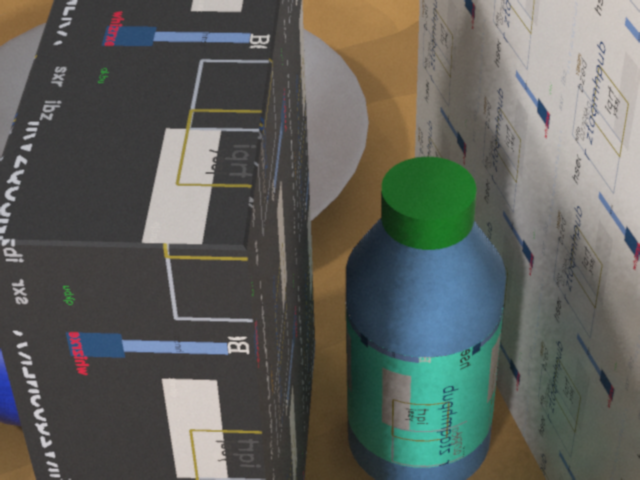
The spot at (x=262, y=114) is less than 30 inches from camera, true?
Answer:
yes
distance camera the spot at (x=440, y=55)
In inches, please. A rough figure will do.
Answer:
21
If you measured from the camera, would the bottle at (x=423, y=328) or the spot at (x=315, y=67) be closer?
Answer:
bottle at (x=423, y=328)
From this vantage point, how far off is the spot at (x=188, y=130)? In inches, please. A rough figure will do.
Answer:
13
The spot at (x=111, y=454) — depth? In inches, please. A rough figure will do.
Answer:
14
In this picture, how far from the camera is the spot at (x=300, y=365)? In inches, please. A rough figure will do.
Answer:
19
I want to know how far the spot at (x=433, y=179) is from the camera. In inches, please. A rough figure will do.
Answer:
18
